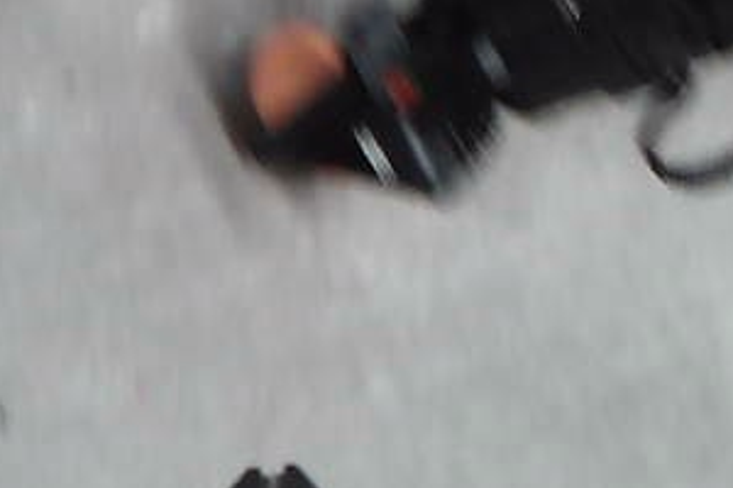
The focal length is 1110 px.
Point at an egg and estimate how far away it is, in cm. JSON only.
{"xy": [299, 76], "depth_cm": 37.9}
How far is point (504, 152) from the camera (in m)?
0.47
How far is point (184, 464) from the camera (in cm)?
33.6
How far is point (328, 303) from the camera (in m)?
0.39
